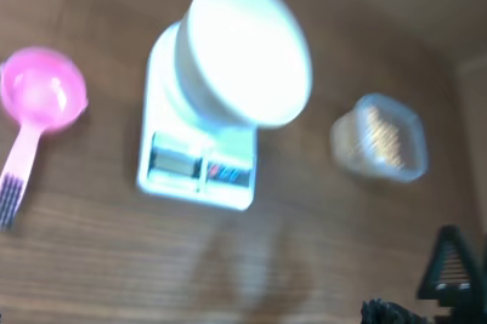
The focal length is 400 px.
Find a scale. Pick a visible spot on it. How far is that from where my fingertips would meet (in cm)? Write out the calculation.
Where the fingertips would meet: pixel (185, 319), depth: about 9.5 cm
Scale: pixel (219, 95), depth: about 37.1 cm
Forward = object depth - fingertip depth = 37.1 - 9.5 = 27.6 cm
Right of the fingertips: about 2.9 cm
Down from the fingertips: about -11.3 cm
Distance = sqrt(forward^2 + right^2 + down^2) = sqrt(27.6^2 + 2.9^2 + (-11.3)^2) = 30.0 cm
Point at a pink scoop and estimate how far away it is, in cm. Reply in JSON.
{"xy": [44, 98], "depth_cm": 37.1}
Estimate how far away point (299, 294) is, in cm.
51.5
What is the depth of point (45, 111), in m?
0.370
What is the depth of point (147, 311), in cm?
39.5
